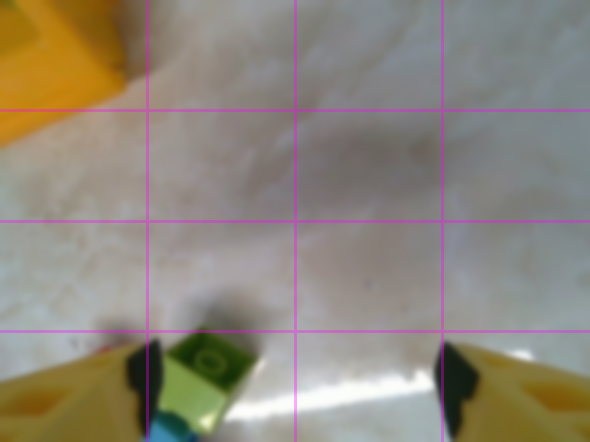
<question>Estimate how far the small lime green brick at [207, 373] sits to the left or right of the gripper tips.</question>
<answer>left by 3.5 centimetres</answer>
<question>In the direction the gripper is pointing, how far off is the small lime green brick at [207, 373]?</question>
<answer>3.5 centimetres</answer>
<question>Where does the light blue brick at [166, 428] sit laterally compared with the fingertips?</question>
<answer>left by 5.2 centimetres</answer>
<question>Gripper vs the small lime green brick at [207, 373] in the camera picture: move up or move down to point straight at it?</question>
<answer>down</answer>
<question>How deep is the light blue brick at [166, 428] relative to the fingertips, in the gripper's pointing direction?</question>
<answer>2.5 centimetres</answer>
